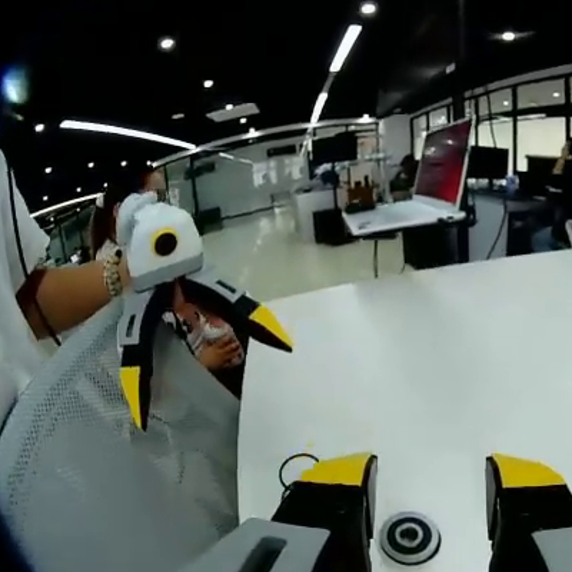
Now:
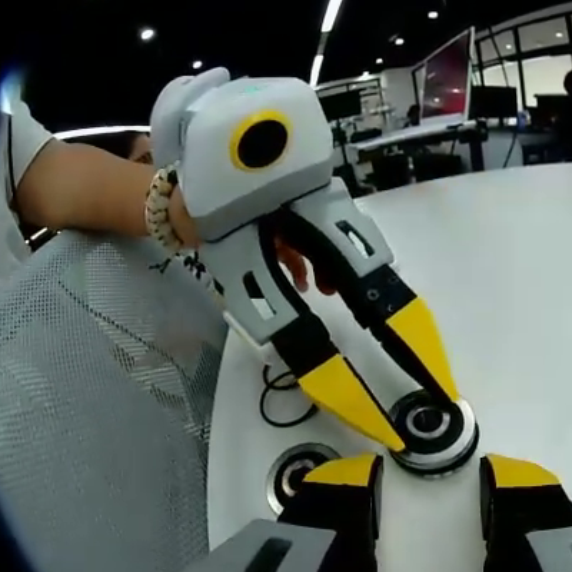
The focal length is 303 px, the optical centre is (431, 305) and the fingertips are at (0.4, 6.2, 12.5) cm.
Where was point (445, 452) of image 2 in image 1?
[420, 553]
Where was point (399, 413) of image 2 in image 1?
[390, 528]
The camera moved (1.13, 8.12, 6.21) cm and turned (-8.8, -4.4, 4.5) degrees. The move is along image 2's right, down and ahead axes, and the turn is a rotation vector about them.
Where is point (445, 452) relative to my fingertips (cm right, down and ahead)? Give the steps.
Same point in image 1: (420, 553)
Lens distortion: too large to triangulate
Depth ≈ 11.4 cm
Right of the camera ≈ 0.6 cm
Down from the camera ≈ 6.0 cm
From the fingertips = (right, down, depth) − fingertips = (0.6, 6.0, 11.4) − (0.4, 6.2, 12.5) = (0.2, -0.2, -1.1) cm
If I closed now, would that point be between the fingertips? yes
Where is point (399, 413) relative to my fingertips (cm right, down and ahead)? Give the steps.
Same point in image 1: (390, 528)
Lens distortion: too large to triangulate
Depth ≈ 13.1 cm
Right of the camera ≈ -1.5 cm
Down from the camera ≈ 4.9 cm
From the fingertips = (right, down, depth) − fingertips = (-1.5, 4.9, 13.1) − (0.4, 6.2, 12.5) = (-1.9, -1.3, 0.6) cm
If I closed now, would that point be between the fingertips? maybe
